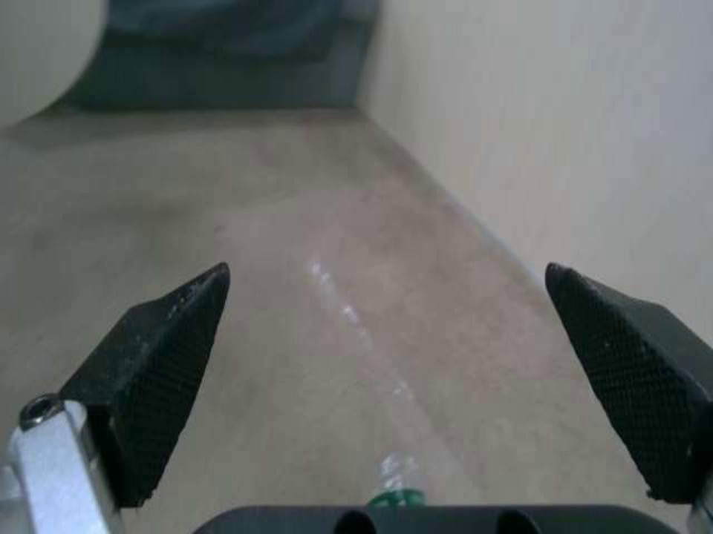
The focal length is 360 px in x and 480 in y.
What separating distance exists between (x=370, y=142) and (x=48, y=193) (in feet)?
2.069

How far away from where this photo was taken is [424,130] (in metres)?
0.854

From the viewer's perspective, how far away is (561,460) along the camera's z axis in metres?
0.453

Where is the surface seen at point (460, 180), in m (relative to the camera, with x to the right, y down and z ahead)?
(0.230, -0.147, 0.805)

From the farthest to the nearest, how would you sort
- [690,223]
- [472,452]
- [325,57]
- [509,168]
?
1. [325,57]
2. [509,168]
3. [690,223]
4. [472,452]

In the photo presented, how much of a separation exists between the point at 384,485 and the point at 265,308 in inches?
8.70

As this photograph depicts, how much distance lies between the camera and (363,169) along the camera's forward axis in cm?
79.8

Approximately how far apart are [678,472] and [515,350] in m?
0.518

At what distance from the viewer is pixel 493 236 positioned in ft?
2.514

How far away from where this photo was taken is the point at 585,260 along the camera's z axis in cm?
62.9

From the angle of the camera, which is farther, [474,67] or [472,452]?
[474,67]

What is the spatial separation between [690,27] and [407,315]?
0.474 metres

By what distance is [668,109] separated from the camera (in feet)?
1.668

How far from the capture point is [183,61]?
0.646 m

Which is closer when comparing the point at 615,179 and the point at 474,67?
the point at 615,179

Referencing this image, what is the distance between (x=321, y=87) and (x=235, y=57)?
25.1 cm

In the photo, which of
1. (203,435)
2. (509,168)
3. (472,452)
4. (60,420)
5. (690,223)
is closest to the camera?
(60,420)

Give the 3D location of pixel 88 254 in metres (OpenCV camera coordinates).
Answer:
(-0.331, -0.013, 0.443)

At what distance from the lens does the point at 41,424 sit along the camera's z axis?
0.209 feet

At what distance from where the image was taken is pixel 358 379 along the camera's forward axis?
44.5 cm

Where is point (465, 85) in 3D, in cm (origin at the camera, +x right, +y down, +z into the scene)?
(22.5, -28.6, 75.0)

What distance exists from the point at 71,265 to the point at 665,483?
53.6 centimetres

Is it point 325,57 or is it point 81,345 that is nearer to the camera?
point 81,345
